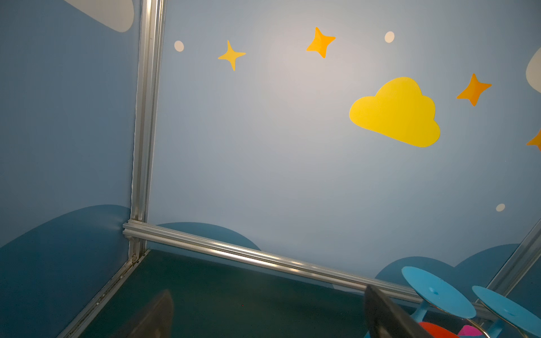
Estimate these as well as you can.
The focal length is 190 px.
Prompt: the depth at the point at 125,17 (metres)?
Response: 0.370 metres

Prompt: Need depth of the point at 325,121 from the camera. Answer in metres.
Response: 0.470 metres

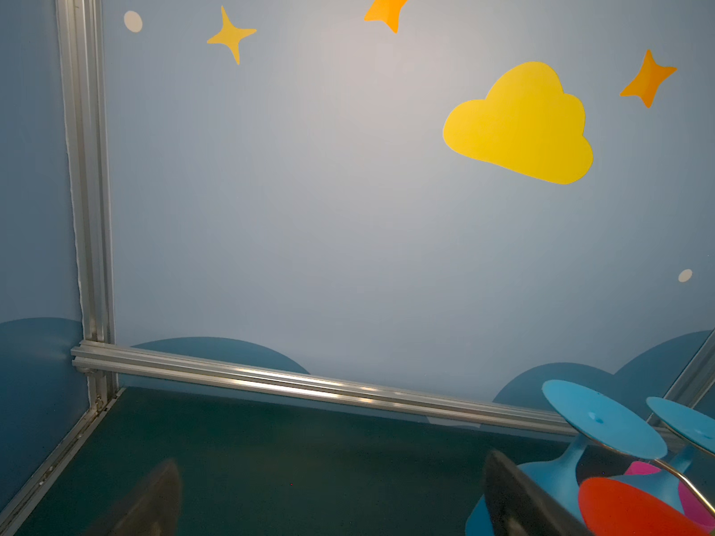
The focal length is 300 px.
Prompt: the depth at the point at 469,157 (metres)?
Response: 0.485 metres

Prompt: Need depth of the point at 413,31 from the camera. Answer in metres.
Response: 0.422 metres

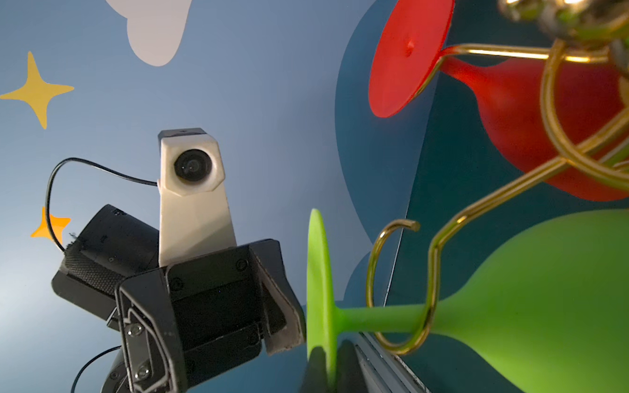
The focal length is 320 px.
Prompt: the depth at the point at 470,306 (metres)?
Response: 0.102 metres

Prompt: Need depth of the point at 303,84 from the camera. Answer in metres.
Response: 0.642 metres

